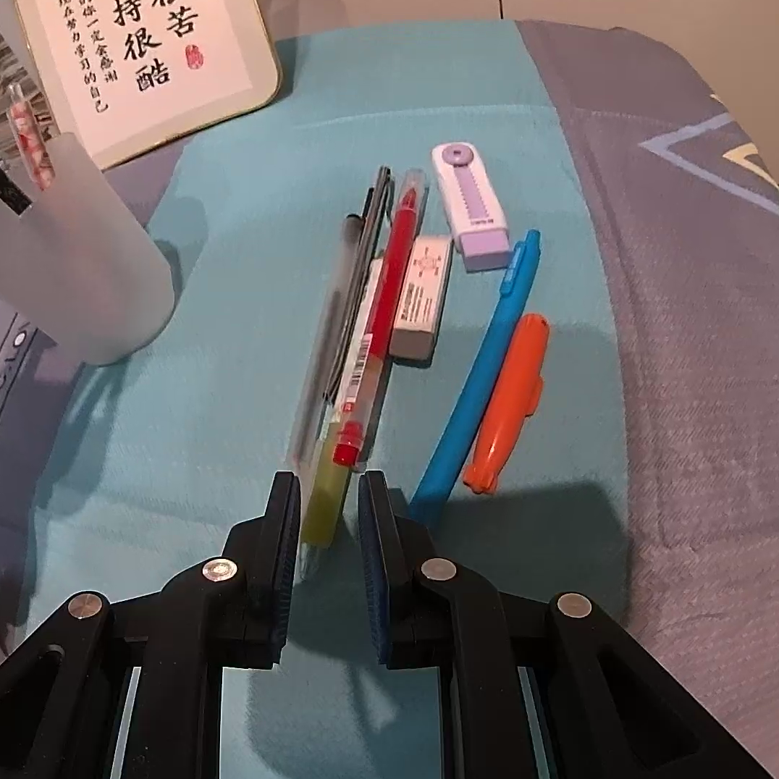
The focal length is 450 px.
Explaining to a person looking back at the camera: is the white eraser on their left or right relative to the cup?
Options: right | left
left
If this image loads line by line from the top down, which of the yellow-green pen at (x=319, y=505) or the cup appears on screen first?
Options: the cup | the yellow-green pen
the cup
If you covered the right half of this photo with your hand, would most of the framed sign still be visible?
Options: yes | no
yes
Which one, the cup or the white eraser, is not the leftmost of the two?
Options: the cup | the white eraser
the white eraser
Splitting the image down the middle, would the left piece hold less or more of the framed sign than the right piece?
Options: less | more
more
